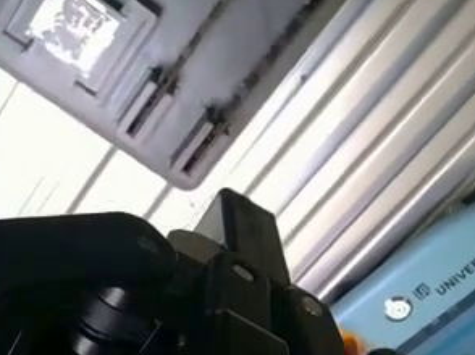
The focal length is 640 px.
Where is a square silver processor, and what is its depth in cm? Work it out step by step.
Position in the image: (73, 26)
Edge pixels: (42, 2), (107, 49)
Size in pixels = √((107 − 42)² + (49 − 2)²) = 80 px
Real size ≈ 3.9 cm
Distance = focal length × real size / size in pixels = 640 × 3.9 / 80 = 31.2 cm
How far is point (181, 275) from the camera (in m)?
0.12
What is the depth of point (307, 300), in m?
0.13
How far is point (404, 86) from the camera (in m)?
0.35
